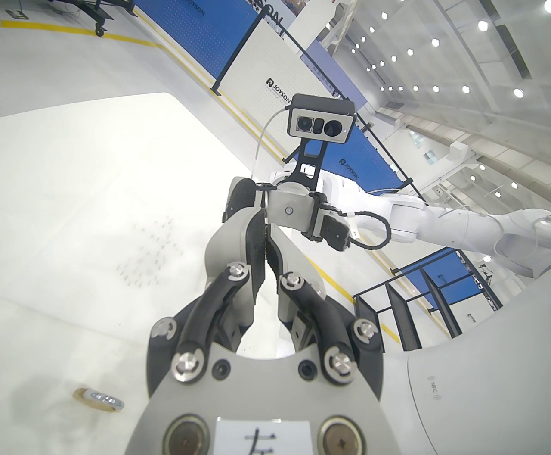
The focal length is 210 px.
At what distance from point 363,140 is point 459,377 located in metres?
3.221

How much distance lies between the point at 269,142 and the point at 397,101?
6170 mm

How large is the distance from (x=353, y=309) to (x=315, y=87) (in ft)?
9.214

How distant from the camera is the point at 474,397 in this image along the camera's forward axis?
28.7 cm

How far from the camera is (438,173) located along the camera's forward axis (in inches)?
179.55

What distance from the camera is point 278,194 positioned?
0.713 ft

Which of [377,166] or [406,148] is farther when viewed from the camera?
[406,148]

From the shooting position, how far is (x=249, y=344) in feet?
1.224

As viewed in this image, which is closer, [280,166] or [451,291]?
[280,166]

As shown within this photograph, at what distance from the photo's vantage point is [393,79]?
6.079 metres

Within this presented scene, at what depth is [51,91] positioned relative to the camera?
1.088 metres

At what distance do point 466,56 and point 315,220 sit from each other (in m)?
6.393

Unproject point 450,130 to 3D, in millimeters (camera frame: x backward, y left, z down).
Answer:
(-4975, -4681, -2506)

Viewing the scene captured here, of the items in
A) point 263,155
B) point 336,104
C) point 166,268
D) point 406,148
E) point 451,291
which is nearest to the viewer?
point 336,104

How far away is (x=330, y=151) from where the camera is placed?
122.18 inches

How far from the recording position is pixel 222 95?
290.5 cm

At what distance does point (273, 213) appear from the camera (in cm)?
22.2

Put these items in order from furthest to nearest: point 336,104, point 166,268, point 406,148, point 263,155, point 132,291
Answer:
point 406,148 → point 263,155 → point 166,268 → point 132,291 → point 336,104

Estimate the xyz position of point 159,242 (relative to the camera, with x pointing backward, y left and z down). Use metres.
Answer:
(-0.346, 0.184, 0.024)

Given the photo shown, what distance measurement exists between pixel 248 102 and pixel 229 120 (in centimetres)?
44.0

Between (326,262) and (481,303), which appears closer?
(326,262)

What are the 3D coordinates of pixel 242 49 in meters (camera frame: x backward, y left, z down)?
(-2.521, 0.322, -2.281)

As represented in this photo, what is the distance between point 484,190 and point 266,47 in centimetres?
556.1
